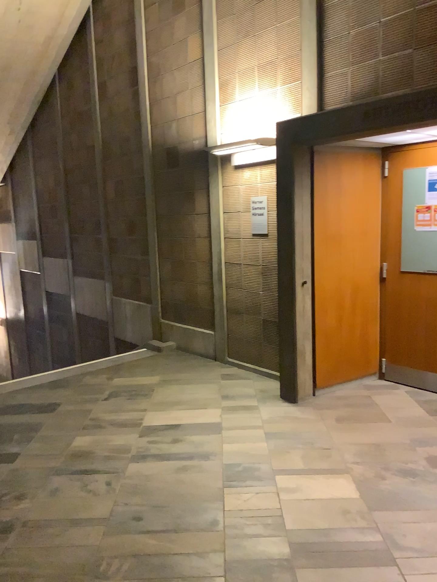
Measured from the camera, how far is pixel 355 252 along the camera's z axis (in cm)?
424

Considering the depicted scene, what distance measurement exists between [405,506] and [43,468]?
2.13 metres

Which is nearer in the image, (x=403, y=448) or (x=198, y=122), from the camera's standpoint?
(x=403, y=448)

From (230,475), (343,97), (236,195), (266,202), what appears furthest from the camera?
(236,195)

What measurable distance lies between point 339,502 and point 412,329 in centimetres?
203

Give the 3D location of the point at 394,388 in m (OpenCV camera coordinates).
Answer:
(1.53, 0.91, 4.21)

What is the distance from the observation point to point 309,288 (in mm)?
3992

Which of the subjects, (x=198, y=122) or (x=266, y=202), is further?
(x=198, y=122)

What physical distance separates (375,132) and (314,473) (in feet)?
7.22

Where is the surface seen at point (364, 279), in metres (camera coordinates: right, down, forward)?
(1.32, -0.04, 4.34)

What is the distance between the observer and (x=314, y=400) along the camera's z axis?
13.2ft

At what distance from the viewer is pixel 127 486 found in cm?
279

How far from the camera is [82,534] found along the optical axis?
239 centimetres

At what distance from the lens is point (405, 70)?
3.27m

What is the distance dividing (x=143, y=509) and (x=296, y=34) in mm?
3623

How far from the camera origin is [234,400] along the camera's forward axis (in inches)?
160

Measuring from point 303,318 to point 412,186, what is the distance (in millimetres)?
1421

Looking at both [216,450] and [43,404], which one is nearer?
[216,450]

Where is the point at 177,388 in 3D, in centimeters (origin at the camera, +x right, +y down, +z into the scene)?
(-36, 95, 439)

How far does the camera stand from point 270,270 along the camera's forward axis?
4.44 metres

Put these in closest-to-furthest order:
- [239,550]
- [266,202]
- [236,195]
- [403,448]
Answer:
[239,550] < [403,448] < [266,202] < [236,195]

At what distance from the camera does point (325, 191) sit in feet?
13.1

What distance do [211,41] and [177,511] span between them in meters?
4.17
